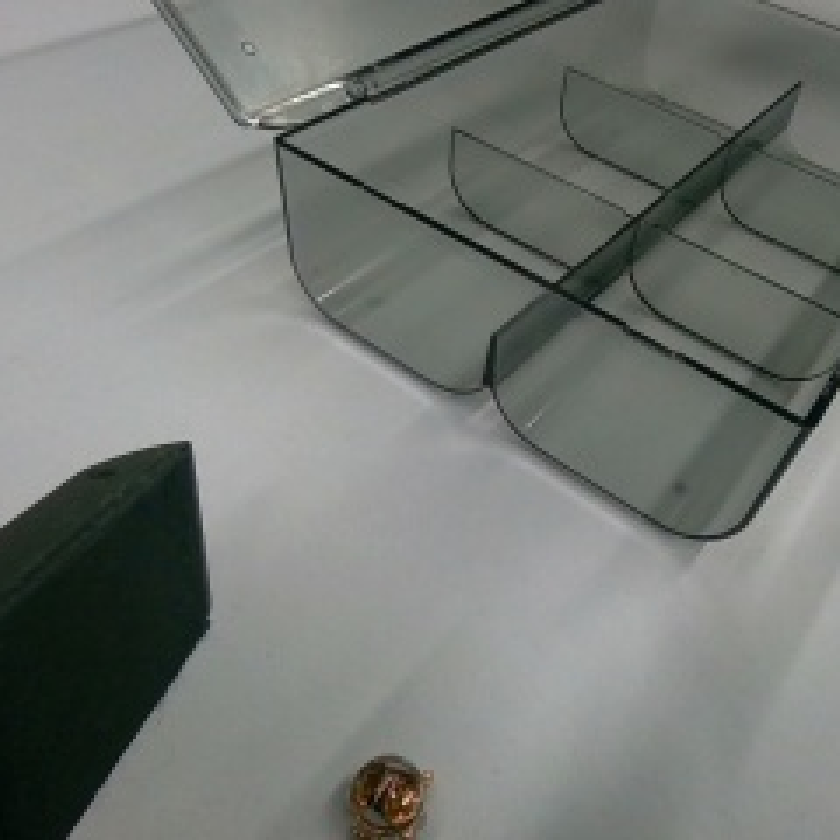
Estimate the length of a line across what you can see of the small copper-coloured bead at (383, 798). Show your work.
Real size ≈ 1.2 cm
Edge pixels: (348, 798), (425, 798)
Apparent size = 425 − 348 = 77 px
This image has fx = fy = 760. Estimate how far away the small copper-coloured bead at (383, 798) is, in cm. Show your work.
Distance from the camera = focal length × real size ÷ apparent size = 760 × 1.2 ÷ 77 = 11.8 cm
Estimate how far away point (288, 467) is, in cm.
16.3
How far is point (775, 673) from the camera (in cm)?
14.5
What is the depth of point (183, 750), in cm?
12.3
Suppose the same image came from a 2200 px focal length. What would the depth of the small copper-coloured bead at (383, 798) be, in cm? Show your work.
Distance from the camera = focal length × real size ÷ apparent size = 2200 × 1.2 ÷ 77 = 34.3 cm
